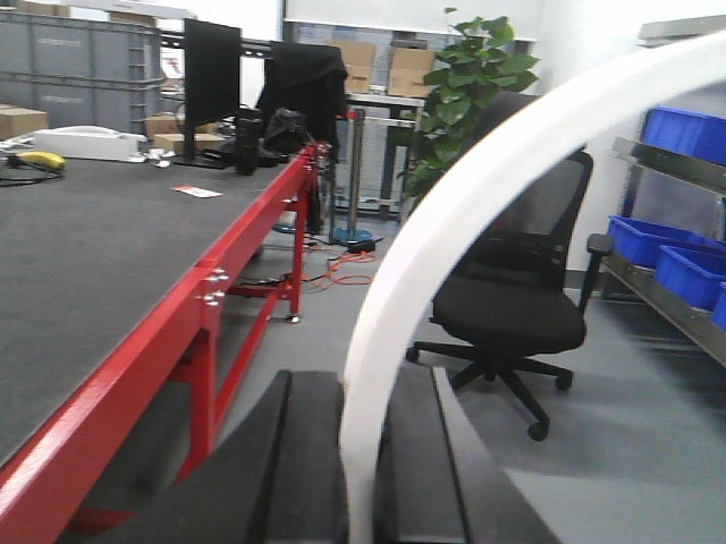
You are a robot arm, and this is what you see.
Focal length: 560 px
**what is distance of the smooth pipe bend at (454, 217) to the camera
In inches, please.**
3.1 inches

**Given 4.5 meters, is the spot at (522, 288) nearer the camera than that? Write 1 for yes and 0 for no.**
1

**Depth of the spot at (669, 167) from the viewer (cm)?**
235.5 centimeters

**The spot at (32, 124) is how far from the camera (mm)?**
2090 millimeters

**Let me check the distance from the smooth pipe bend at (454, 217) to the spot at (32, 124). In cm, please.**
238.2 centimeters

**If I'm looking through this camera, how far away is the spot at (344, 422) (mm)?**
87 millimeters

